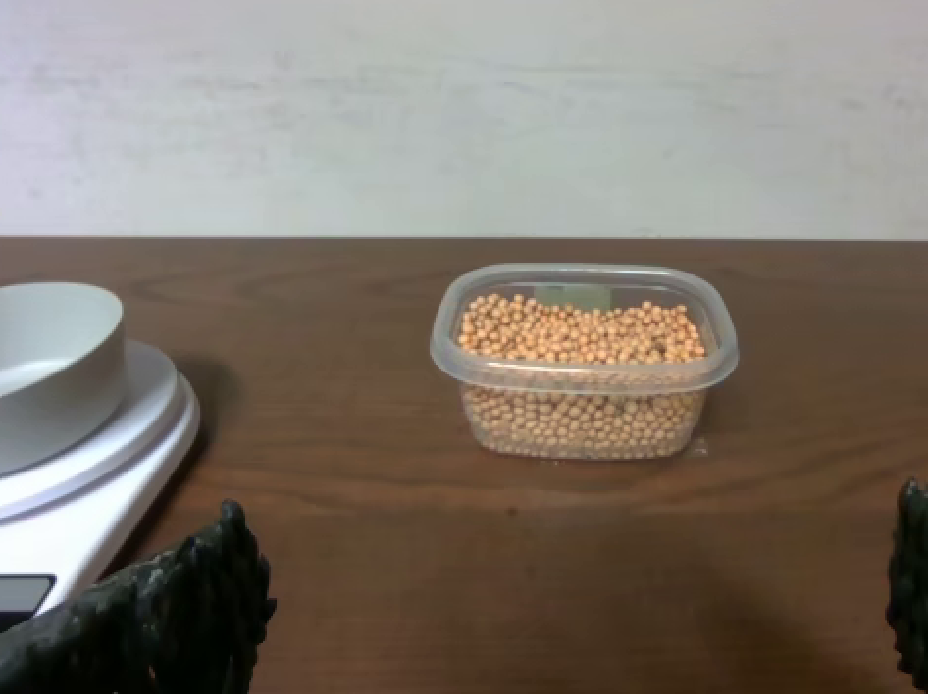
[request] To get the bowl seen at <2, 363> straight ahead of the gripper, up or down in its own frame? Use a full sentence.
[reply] In the end effector's frame, the vertical direction toward the bowl seen at <2, 363> is down.
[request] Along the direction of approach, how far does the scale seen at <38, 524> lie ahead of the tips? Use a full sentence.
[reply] The approach-axis offset between the TCP and the scale is 149 mm.
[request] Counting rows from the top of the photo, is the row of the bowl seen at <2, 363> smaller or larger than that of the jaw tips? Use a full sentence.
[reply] The row number is smaller for the bowl seen at <2, 363>.
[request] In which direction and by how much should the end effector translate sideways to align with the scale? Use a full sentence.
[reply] To line the gripper up with the scale, it needs to move 235 mm left.
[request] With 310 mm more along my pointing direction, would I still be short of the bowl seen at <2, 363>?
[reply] no
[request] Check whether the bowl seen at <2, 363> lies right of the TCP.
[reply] no
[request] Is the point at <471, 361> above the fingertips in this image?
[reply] Yes.
